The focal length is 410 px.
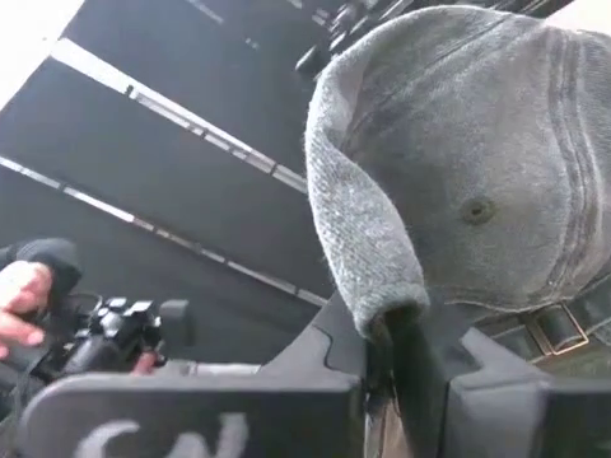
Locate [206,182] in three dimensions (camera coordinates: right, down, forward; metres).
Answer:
(-0.331, -0.158, 1.442)

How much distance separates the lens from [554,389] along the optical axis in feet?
0.118

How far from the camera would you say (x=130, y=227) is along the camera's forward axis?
4.276 ft

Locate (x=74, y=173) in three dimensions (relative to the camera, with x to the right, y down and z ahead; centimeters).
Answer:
(-67.3, -16.2, 126.9)

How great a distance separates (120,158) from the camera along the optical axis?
1338mm

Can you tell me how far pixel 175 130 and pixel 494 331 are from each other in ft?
4.717

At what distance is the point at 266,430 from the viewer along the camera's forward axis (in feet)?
0.120

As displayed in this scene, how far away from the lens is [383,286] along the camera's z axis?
0.076 metres

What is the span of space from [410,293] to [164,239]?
1340 mm

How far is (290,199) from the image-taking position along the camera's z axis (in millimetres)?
1561

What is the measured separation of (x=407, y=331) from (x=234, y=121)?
1.555 metres

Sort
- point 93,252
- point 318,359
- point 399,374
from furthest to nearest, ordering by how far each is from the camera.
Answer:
point 93,252 → point 399,374 → point 318,359

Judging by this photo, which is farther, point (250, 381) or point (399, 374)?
point (399, 374)

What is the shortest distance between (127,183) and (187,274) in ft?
1.096

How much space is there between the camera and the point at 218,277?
1.383 metres

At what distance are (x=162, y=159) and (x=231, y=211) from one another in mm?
276

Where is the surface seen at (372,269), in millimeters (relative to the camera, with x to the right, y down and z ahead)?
(13, 8, 77)

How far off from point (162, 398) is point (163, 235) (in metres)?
1.368

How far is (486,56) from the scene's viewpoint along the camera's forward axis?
4.58 inches

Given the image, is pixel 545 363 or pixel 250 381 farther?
pixel 545 363

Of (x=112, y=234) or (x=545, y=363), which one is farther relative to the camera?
(x=112, y=234)

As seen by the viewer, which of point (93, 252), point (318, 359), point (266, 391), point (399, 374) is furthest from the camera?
point (93, 252)

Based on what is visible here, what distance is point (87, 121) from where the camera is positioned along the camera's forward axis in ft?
4.325
